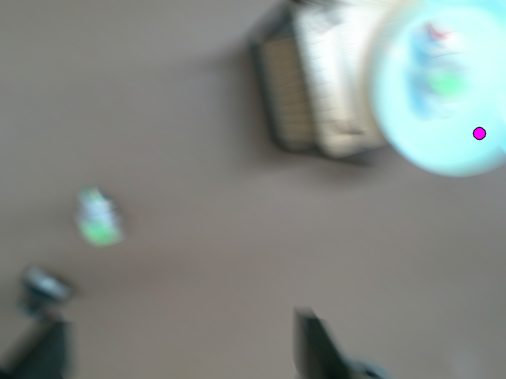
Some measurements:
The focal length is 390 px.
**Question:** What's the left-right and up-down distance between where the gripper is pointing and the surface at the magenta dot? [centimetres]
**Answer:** right 30.6, then up 8.7

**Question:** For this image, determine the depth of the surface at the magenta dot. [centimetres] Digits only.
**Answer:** 42.5

